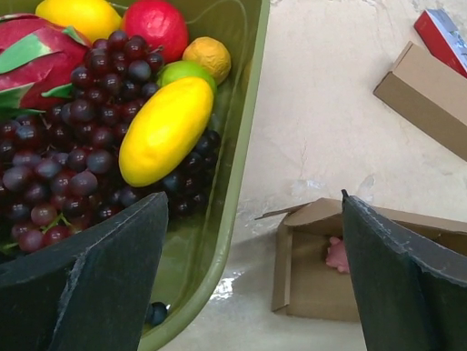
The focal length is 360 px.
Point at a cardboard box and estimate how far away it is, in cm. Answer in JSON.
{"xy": [463, 117], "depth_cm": 50.0}
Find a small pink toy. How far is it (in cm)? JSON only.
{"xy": [336, 258], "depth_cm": 37.3}
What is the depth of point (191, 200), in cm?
33.5
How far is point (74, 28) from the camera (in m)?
0.349
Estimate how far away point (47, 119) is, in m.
0.331
